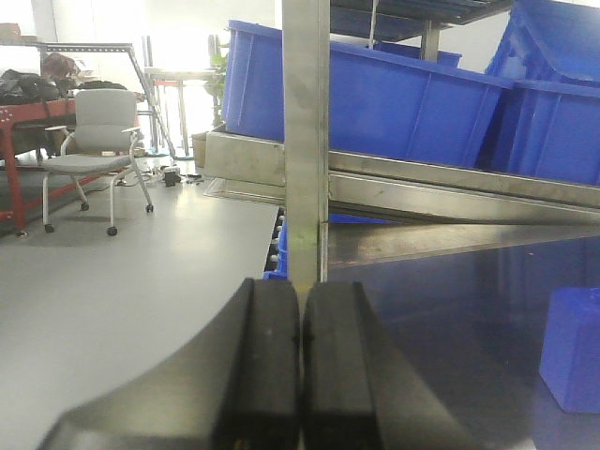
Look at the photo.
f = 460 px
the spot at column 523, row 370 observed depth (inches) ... 14
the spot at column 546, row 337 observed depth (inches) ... 13
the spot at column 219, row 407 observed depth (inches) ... 3
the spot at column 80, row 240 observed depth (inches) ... 95
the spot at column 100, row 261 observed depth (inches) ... 86
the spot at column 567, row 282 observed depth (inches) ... 19
